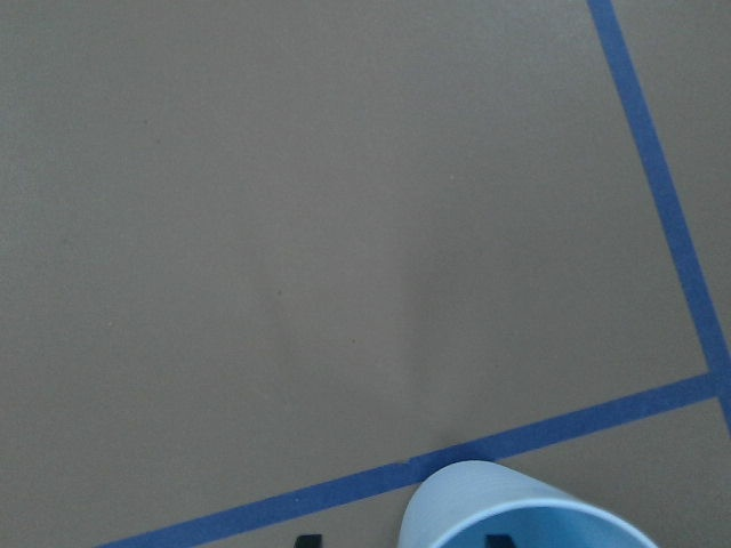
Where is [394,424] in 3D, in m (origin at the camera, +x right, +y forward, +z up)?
(0.012, 0.214, -0.060)

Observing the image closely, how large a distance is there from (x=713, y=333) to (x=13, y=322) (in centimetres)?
28.8

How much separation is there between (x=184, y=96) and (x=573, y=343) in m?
0.193

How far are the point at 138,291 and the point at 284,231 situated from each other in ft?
0.214

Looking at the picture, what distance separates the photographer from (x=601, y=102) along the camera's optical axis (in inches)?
8.84

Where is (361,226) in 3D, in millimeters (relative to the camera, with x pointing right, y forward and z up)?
(-2, 221, 21)

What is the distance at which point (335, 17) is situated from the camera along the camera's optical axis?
0.228 meters

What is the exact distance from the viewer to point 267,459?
0.213 metres

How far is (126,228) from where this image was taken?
0.725ft

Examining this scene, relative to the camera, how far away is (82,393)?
21.5 centimetres

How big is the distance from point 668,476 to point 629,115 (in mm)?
149

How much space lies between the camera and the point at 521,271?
0.718 feet

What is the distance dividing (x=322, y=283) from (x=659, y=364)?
0.141 meters

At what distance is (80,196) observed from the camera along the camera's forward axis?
0.222 m

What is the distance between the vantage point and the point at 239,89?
22.6 cm

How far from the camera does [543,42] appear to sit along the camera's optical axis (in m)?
0.227

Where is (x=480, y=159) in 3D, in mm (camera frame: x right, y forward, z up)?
(48, 223, 49)

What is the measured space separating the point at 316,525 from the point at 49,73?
220 mm
